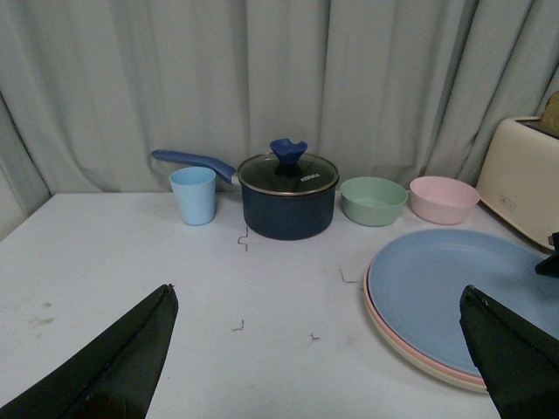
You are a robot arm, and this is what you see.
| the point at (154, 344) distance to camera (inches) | 3 |
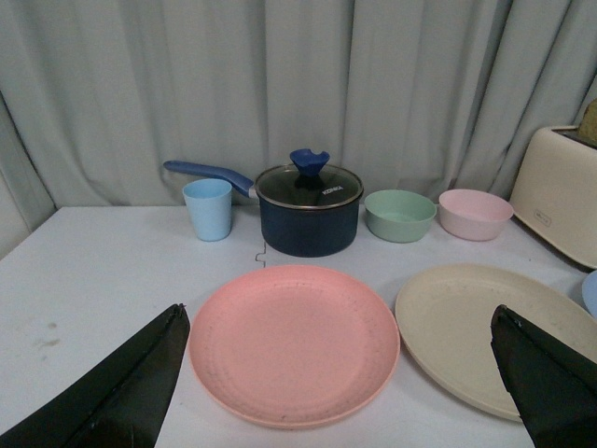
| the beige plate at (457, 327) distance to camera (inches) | 17 |
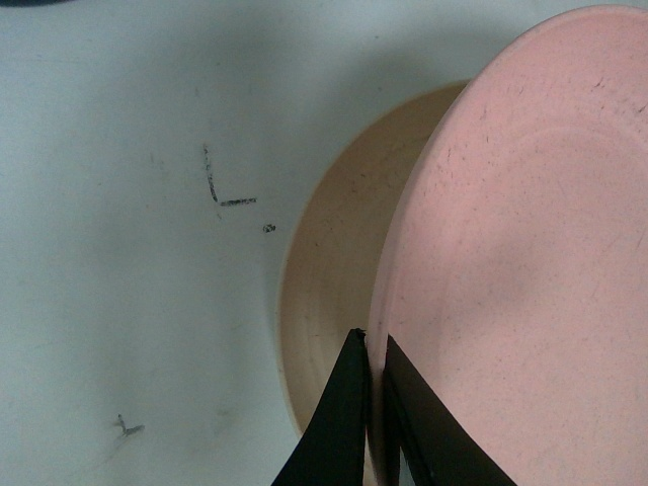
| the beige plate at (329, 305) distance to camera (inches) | 7 |
